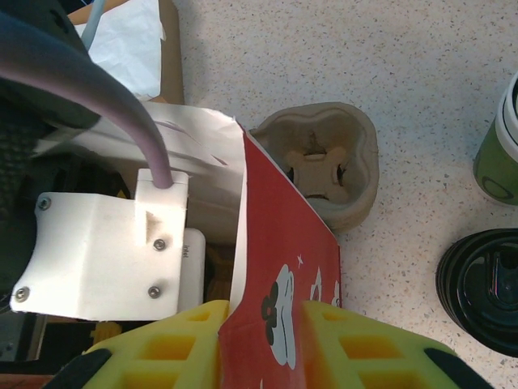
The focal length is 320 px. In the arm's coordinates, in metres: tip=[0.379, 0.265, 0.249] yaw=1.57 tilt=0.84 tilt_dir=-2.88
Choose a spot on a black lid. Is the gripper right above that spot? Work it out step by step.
Black lid: pixel (486, 292)
Spot straight below the gripper: (264, 315)
Error right in the image ~ 0.120 m
Error up in the image ~ 0.012 m
Image right, in the arm's axes = (cos(yaw), sin(yaw)) = (cos(1.57), sin(1.57)) = (0.001, 1.000)
Image up, in the arm's axes = (-sin(yaw), cos(yaw)) = (-1.000, 0.001)
Move = error right * image right + error up * image up = 0.120 * (0.001, 1.000) + 0.012 * (-1.000, 0.001) = (-0.012, 0.120) m
Goal = tip + move = (0.379, 0.265) + (-0.012, 0.120) = (0.367, 0.385) m
Distance to move = sqrt((-0.012)**2 + 0.120**2) = 0.121 m
Lined up (within 0.02 m)? 0.121 >= 0.02, so no
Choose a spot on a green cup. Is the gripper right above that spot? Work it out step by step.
Green cup: pixel (498, 154)
Spot straight below the gripper: (264, 315)
Error right in the image ~ 0.135 m
Error up in the image ~ 0.107 m
Image right, in the arm's axes = (cos(yaw), sin(yaw)) = (cos(1.57), sin(1.57)) = (0.001, 1.000)
Image up, in the arm's axes = (-sin(yaw), cos(yaw)) = (-1.000, 0.001)
Move = error right * image right + error up * image up = 0.135 * (0.001, 1.000) + 0.107 * (-1.000, 0.001) = (-0.107, 0.135) m
Goal = tip + move = (0.379, 0.265) + (-0.107, 0.135) = (0.272, 0.400) m
Distance to move = sqrt((-0.107)**2 + 0.135**2) = 0.172 m
Lined up (within 0.02 m)? 0.172 >= 0.02, so no
